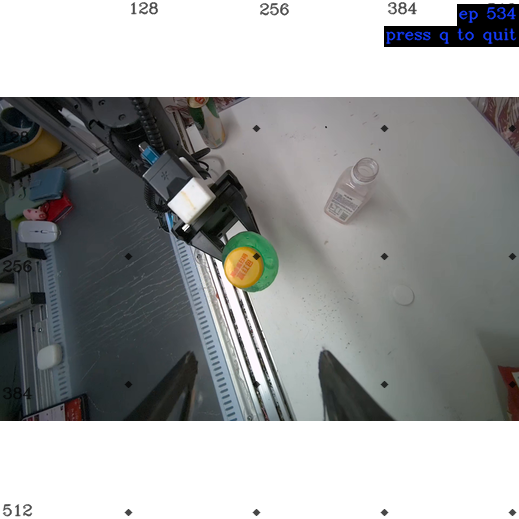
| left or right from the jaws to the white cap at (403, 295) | Right |
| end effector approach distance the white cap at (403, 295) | 25.4 centimeters |
